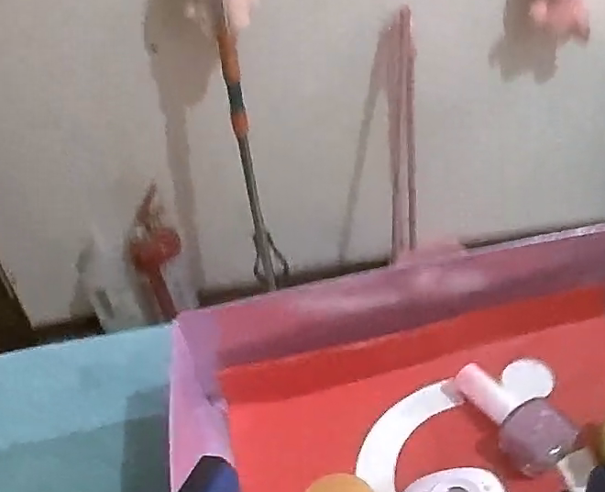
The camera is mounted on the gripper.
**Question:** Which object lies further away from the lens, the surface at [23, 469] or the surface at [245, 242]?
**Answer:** The surface at [245, 242] is further.

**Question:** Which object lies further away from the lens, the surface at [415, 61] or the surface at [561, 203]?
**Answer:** I think the surface at [561, 203].

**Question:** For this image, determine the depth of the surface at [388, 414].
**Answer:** 31.2 cm.

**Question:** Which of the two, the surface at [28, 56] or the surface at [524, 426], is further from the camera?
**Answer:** The surface at [28, 56] is more distant.

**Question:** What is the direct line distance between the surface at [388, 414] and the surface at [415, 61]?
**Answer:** Looks like 107.4 cm.

